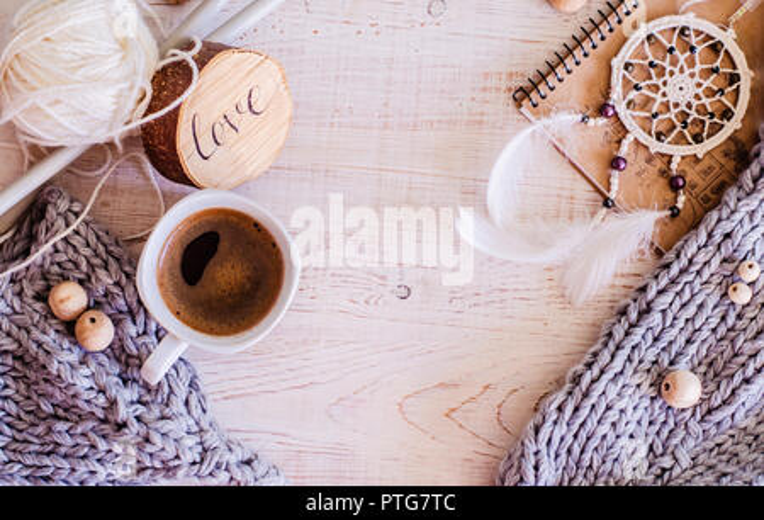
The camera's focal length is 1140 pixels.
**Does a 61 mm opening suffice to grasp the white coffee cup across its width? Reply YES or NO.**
NO

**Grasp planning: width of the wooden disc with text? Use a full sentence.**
To grasp the wooden disc with text, the gripper must open about 74 mm.

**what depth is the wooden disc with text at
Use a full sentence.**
The camera is separated from the wooden disc with text by 605 mm.

